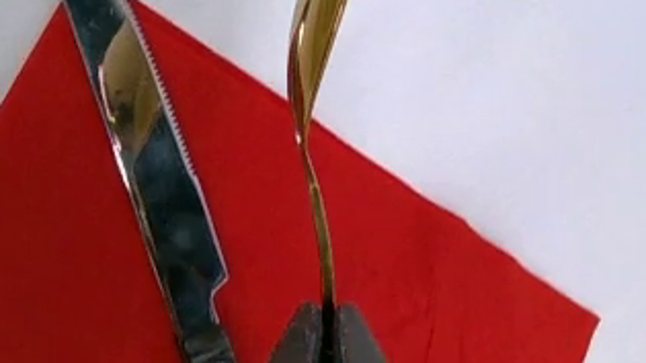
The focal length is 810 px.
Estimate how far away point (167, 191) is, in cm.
19.6
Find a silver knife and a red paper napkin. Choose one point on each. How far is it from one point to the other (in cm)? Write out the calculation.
Silver knife: at (146, 140), depth: about 19.3 cm
Red paper napkin: at (19, 339), depth: about 18.4 cm
Gap in the image plane: about 5.4 cm
Depth gap = 19.3 - 18.4 = 0.9 cm
Distance = sqrt(gap in the image plane^2 + depth gap^2) = sqrt(5.4^2 + 0.9^2) = 5.5 cm
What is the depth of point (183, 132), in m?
0.20
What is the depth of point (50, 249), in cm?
18.6
